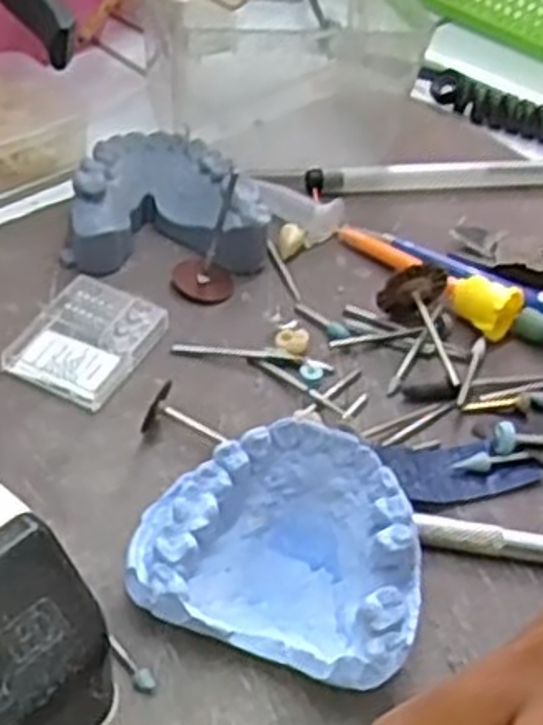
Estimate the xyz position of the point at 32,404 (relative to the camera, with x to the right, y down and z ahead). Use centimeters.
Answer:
(-7.0, 1.2, 30.8)

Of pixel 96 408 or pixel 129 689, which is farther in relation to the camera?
pixel 96 408

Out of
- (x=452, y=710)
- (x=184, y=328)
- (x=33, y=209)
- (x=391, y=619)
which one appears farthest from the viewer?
(x=33, y=209)

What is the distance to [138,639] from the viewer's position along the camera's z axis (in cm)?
25.5

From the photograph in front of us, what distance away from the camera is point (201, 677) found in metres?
0.25

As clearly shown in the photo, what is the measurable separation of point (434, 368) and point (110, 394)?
0.10m

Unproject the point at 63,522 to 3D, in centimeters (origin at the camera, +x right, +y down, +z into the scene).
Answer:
(-5.6, 4.3, 27.9)

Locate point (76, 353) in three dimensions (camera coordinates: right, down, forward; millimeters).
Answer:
(-59, -3, 321)

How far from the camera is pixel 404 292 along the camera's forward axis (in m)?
0.35

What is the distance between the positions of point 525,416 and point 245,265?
0.11m

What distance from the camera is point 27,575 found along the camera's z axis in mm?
191

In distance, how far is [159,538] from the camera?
0.25 metres

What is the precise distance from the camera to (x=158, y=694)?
0.25 metres

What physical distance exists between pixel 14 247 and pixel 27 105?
80mm

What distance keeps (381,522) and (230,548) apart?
0.127ft

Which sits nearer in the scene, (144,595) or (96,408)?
(144,595)

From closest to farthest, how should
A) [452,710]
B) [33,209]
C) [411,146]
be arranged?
1. [452,710]
2. [33,209]
3. [411,146]

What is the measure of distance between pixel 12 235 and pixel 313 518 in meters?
0.16

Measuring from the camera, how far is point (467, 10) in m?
0.52

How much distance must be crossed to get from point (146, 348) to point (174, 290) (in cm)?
3.1

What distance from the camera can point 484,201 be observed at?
41.7 cm

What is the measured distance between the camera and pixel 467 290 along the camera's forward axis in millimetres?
355

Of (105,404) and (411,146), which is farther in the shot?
(411,146)
